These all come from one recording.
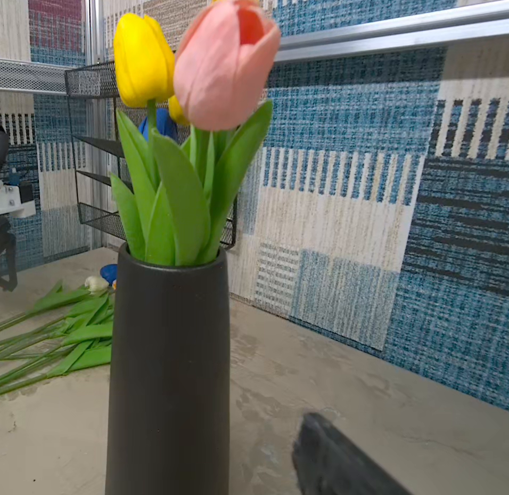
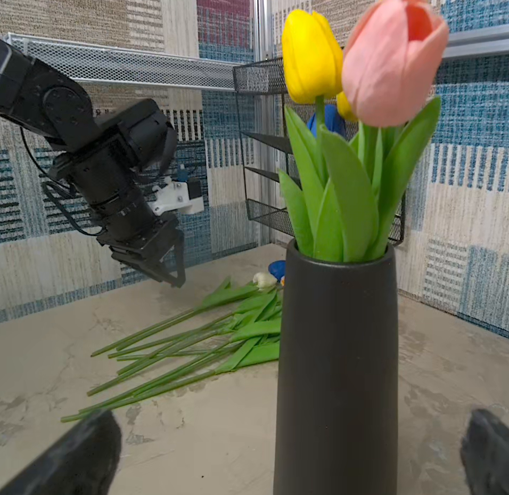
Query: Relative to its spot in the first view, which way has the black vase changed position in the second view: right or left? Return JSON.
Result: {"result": "right"}
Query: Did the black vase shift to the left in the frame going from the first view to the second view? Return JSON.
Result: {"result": "no"}
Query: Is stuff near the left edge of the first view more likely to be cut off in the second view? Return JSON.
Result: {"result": "no"}
